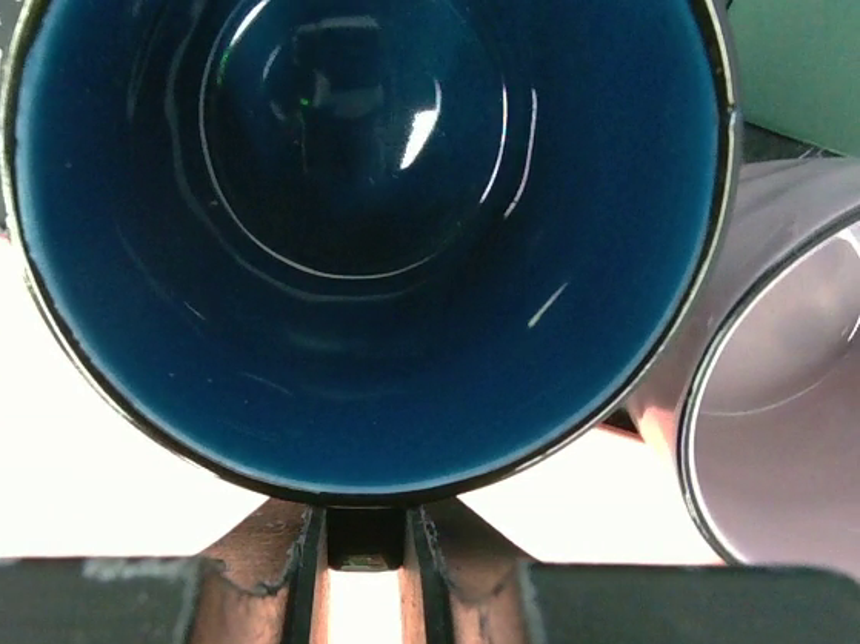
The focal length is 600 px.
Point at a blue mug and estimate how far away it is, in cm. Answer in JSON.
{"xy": [365, 249], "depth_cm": 15.4}
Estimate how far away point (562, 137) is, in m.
0.112
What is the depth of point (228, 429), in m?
0.097
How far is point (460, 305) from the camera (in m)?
0.133
